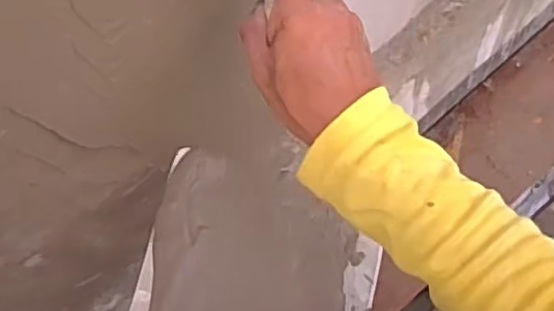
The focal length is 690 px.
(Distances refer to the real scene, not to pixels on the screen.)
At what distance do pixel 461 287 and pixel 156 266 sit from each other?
12.18 inches

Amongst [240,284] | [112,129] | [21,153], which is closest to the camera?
[21,153]

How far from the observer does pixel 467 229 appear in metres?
0.439

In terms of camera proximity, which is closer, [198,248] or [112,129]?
[112,129]

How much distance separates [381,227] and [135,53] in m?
0.224

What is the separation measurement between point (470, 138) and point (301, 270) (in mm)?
993

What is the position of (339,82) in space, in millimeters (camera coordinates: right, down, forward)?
(42, -49, 454)

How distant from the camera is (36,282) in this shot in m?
0.740

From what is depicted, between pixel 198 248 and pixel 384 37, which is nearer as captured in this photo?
pixel 198 248

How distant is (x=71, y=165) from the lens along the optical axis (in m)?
0.596

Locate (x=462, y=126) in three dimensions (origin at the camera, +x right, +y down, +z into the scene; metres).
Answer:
(0.430, -0.067, 1.550)

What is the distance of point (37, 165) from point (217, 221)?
17.3 centimetres

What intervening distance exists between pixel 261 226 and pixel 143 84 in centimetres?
18.0

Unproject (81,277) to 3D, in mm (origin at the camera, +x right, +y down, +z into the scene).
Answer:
(-219, 138, 818)

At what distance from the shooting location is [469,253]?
43.6cm

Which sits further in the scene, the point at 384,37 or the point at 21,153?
the point at 384,37

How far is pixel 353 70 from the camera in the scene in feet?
1.513

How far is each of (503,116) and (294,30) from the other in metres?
1.215

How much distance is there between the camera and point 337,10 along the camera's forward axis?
0.453m

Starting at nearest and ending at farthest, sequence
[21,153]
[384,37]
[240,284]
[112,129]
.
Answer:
[21,153], [112,129], [240,284], [384,37]

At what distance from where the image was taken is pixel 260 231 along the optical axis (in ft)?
2.153

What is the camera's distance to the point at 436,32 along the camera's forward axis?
92.6 cm

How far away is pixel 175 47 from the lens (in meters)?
0.556
